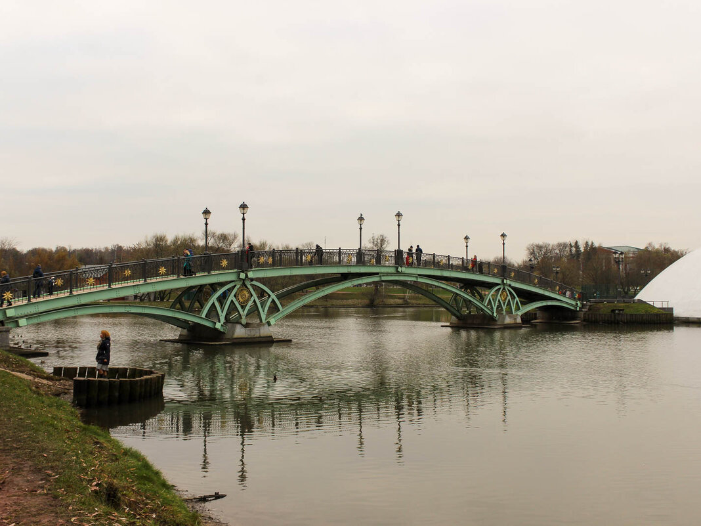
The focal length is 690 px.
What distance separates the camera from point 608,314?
202 feet

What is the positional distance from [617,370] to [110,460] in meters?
22.2

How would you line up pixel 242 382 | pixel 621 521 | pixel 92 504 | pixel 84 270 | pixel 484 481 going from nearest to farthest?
pixel 92 504, pixel 621 521, pixel 484 481, pixel 242 382, pixel 84 270

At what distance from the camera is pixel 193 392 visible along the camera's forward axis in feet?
69.1

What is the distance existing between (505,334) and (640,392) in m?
26.7

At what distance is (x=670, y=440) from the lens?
47.8 ft

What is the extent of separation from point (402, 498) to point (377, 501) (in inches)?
16.0

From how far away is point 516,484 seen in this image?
1130 cm

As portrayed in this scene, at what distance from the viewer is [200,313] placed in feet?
118

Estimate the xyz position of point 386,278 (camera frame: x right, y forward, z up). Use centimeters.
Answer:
(227, 4372, -100)

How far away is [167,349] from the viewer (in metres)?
35.1

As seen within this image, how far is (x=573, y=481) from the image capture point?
1150cm

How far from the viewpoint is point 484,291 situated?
210 ft

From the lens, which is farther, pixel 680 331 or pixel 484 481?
pixel 680 331

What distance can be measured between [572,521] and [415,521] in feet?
7.28

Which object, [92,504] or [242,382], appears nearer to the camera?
[92,504]

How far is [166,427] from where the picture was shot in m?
15.6

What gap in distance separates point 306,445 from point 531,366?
56.1 feet

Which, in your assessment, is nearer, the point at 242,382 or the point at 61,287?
the point at 242,382

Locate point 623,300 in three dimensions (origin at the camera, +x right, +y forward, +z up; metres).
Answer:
(28.67, 72.04, -3.94)

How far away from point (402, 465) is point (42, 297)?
20.1 m

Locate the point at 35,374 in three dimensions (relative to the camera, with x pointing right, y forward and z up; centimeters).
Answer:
(-902, 1991, -320)

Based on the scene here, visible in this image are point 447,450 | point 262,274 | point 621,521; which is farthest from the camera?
point 262,274
